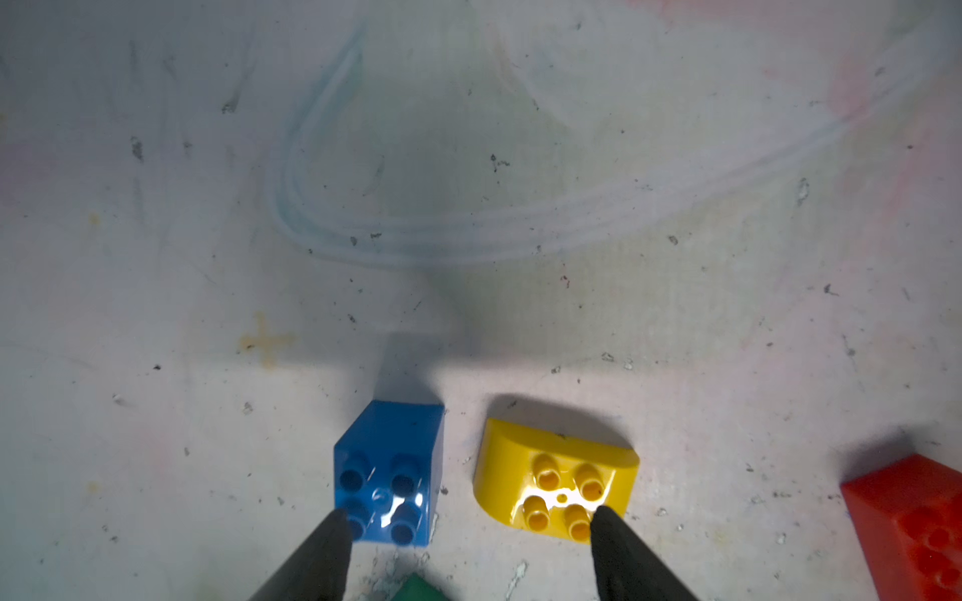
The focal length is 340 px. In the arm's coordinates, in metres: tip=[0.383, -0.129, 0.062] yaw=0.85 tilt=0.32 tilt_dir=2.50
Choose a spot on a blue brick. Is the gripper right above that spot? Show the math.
Blue brick: pixel (389, 447)
Spot straight below the gripper: (474, 426)
Error right in the image ~ -0.029 m
Error up in the image ~ 0.008 m, ignoring height (the point only appears below the landing spot because of the viewpoint)
Image right, in the arm's axes = (cos(yaw), sin(yaw)) = (cos(0.85), sin(0.85)) = (0.660, 0.751)
Image up, in the arm's axes = (-sin(yaw), cos(yaw)) = (-0.751, 0.660)
Move = error right * image right + error up * image up = -0.029 * (0.660, 0.751) + 0.008 * (-0.751, 0.660) = (-0.025, -0.016) m
Goal = tip + move = (0.383, -0.129) + (-0.025, -0.016) = (0.358, -0.145) m
Distance to move = sqrt((-0.025)**2 + (-0.016)**2) = 0.030 m
Lined up (within 0.02 m)? 0.030 >= 0.02, so no
